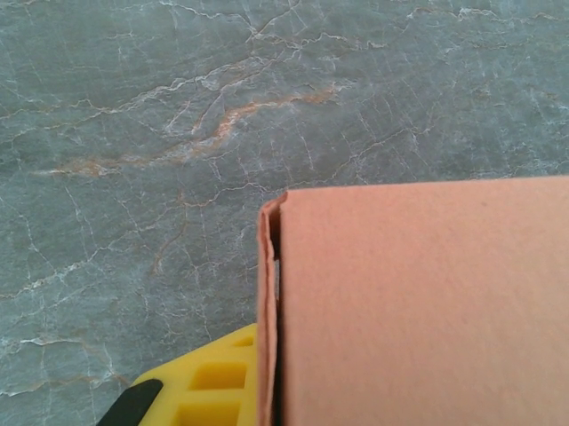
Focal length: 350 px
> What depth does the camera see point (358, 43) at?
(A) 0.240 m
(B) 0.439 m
A
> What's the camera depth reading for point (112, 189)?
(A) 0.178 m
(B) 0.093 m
A
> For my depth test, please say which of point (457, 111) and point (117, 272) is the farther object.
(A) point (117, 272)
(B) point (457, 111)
B
